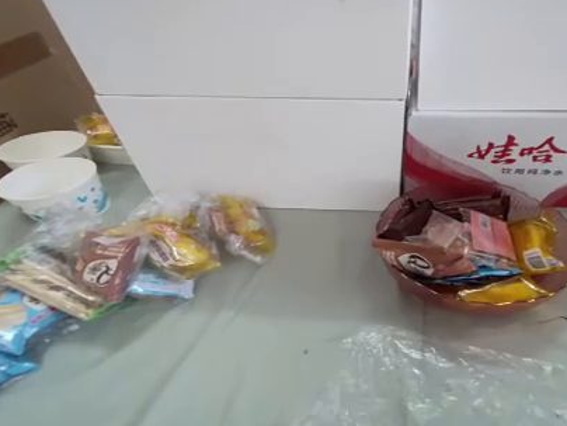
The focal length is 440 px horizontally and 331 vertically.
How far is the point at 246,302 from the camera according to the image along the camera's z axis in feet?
1.69

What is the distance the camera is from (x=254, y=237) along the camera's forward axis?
0.55 meters

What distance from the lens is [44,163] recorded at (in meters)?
0.68

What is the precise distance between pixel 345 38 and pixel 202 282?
0.38 metres

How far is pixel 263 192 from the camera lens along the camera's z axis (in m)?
0.58

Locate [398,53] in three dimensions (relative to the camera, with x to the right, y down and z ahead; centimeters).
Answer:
(11.2, -20.6, 40.2)

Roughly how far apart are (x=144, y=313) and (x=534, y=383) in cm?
40.5

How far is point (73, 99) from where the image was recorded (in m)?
0.81

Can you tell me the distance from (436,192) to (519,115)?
0.16 m

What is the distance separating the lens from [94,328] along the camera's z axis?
1.726 ft

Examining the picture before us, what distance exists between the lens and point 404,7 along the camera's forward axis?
0.36 meters

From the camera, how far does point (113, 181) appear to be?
78.5cm

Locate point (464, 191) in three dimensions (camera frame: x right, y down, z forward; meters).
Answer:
(0.232, -0.035, 0.525)

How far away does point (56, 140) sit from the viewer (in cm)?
74.3

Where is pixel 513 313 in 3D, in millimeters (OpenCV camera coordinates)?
(243, 140, 436)

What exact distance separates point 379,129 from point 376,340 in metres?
0.29
